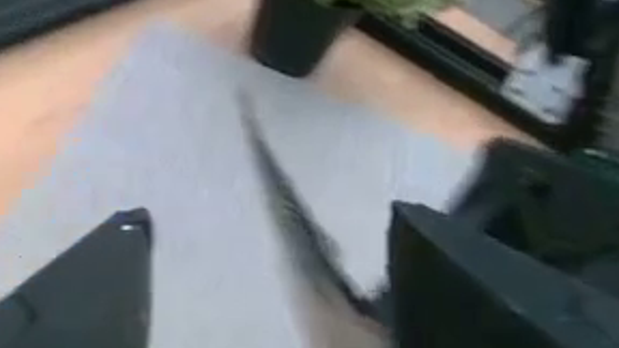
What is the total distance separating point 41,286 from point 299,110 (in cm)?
46.9

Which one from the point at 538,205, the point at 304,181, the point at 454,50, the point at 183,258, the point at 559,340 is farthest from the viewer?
the point at 454,50

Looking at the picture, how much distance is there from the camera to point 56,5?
0.482 metres

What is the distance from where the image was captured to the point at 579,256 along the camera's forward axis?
0.557ft

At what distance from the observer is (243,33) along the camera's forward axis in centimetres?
58.7

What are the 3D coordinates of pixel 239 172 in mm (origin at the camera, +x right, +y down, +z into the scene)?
(-47, -1, 457)

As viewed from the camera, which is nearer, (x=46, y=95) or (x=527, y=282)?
(x=527, y=282)

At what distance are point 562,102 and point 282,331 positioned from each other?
1.364 ft

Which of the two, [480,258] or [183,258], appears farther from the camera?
[183,258]

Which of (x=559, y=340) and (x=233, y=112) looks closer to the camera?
(x=559, y=340)

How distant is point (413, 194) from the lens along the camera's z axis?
520 mm

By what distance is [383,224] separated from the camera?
0.481 metres

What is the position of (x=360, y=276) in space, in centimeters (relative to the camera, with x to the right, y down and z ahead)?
(2.8, 6.0, 43.8)

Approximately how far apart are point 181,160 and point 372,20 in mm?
307

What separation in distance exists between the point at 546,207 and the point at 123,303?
125mm

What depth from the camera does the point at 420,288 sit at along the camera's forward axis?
0.323ft

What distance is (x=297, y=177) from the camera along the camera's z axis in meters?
0.479

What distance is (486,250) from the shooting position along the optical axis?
0.302ft

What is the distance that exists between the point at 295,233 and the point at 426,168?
0.156 meters

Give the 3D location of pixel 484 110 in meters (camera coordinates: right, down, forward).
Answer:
(0.156, -0.059, 0.662)

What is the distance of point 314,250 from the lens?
0.436m

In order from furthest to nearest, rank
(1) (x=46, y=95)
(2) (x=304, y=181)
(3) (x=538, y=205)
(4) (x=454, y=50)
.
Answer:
1. (4) (x=454, y=50)
2. (2) (x=304, y=181)
3. (1) (x=46, y=95)
4. (3) (x=538, y=205)

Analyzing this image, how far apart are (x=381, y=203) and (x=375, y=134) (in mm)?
78
